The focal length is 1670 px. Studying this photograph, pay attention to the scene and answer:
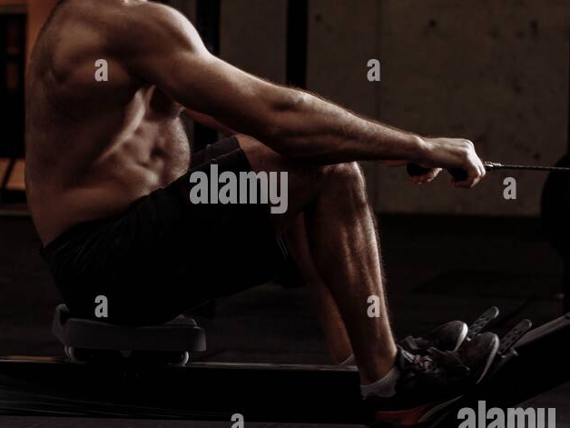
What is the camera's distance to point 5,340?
6.46 m

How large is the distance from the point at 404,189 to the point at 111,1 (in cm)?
902

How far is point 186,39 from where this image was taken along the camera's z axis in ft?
11.1

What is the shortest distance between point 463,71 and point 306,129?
9.15 m

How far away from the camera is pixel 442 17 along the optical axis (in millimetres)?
12373

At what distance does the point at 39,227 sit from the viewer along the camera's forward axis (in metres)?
3.66

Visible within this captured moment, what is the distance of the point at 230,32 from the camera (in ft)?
41.2

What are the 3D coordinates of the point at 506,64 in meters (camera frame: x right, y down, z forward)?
(1.62, -1.09, 12.27)

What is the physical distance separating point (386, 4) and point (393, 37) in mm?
254

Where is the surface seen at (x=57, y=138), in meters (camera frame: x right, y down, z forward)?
(-0.48, -0.16, 3.53)

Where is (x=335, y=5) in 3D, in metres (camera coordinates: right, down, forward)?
(0.37, -1.55, 12.48)

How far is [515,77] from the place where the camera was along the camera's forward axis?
1227 centimetres

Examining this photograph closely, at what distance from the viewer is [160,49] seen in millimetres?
3385

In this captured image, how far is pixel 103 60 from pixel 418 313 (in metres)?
4.18

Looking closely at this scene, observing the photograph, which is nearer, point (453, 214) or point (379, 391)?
point (379, 391)

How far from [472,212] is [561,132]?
2.84 ft

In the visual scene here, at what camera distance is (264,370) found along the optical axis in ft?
11.6

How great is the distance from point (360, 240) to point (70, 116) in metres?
0.66

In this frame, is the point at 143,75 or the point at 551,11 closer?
the point at 143,75

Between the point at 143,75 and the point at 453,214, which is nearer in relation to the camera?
the point at 143,75

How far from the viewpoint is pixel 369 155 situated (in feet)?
10.9
